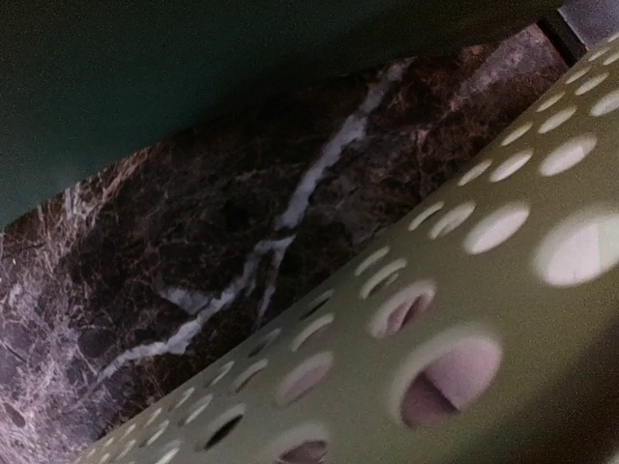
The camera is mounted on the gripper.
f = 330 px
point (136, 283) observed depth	97 mm
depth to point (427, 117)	86 mm
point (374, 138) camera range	87 mm
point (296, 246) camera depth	93 mm
